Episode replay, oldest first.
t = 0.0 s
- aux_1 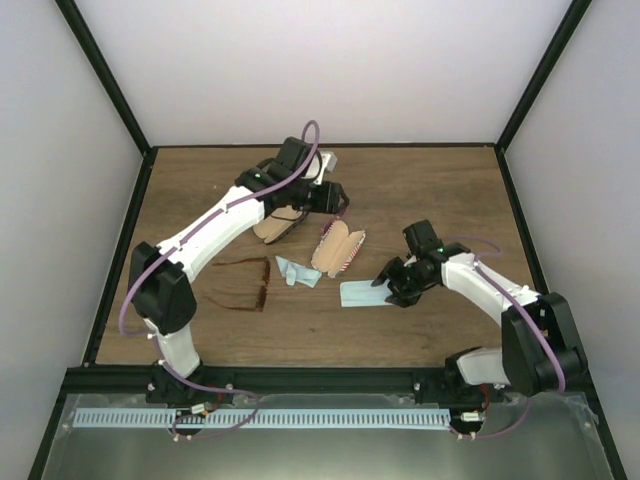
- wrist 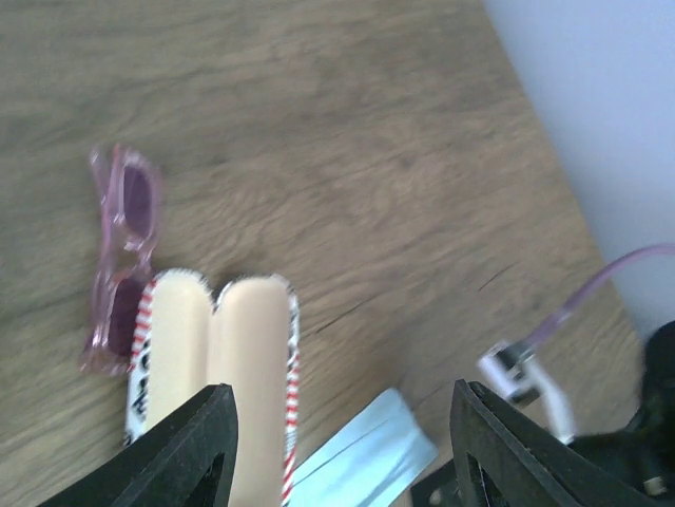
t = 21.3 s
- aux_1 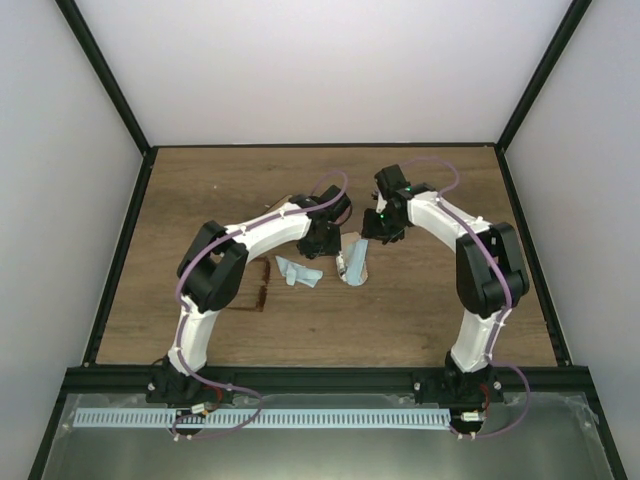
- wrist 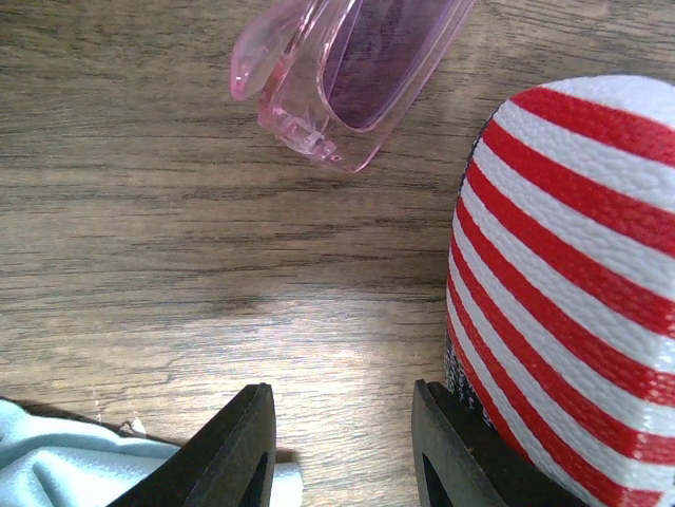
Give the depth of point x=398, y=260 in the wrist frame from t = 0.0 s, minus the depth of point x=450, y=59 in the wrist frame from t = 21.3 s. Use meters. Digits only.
0.284
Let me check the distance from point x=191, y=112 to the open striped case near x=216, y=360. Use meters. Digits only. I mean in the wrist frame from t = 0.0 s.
0.192
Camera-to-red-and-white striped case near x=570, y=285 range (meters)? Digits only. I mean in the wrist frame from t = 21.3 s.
0.054
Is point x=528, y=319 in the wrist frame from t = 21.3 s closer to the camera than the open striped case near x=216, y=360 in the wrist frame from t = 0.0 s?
Yes
